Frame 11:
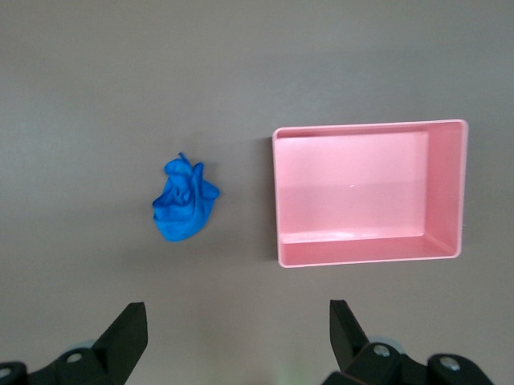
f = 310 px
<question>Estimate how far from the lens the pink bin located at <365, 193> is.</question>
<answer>62.4 cm.</answer>
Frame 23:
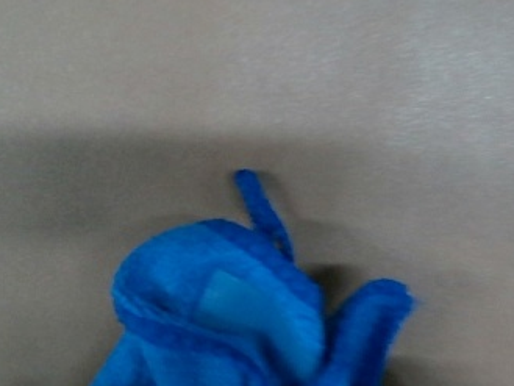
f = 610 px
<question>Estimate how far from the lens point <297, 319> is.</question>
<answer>14.3 cm.</answer>
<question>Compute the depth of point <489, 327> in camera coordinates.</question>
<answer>17.1 cm.</answer>
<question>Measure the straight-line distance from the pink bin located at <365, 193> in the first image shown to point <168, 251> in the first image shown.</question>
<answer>41.9 cm.</answer>
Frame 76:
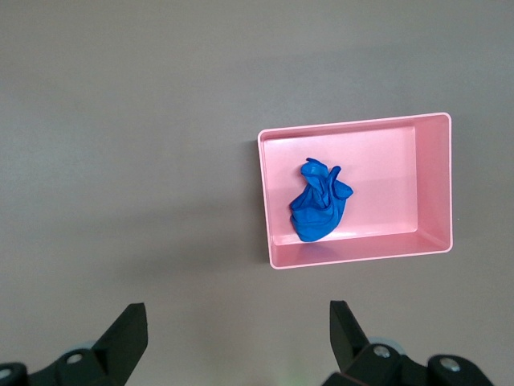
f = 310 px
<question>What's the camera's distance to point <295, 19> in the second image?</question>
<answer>16.7 cm.</answer>
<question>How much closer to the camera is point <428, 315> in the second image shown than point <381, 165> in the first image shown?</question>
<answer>44.2 cm.</answer>
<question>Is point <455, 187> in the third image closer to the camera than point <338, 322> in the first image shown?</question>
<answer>No.</answer>
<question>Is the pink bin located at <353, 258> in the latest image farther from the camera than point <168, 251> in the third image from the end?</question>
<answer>No.</answer>
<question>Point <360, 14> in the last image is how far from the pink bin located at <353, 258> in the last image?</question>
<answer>44.9 cm.</answer>
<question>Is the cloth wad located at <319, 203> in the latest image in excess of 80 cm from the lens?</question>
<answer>No.</answer>
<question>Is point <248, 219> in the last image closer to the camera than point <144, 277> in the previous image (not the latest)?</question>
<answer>No.</answer>
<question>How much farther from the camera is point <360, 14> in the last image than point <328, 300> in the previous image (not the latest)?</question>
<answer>39.8 cm.</answer>
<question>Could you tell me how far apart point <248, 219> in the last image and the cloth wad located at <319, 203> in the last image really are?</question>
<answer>14.6 cm.</answer>
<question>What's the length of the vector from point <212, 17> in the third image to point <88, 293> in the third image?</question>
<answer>61.5 cm.</answer>
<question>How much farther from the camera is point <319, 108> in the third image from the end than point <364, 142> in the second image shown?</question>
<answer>42.5 cm.</answer>
